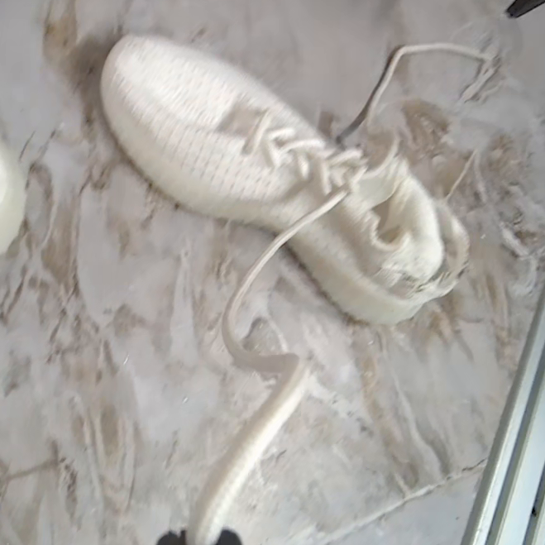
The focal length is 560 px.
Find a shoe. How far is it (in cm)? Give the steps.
Position in the image: (211, 134)
Opposite edges: (107, 59), (453, 286)
Size in the image = sqrt((453 - 107)^2 + (286 - 59)^2) = 414 px
Actual size ≈ 22.8 cm
Distance = focal length * actual size / size in the image = 560 * 22.8 / 414 = 30.8 cm
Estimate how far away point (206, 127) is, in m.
0.312
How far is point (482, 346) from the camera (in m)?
0.397
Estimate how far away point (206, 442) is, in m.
0.310
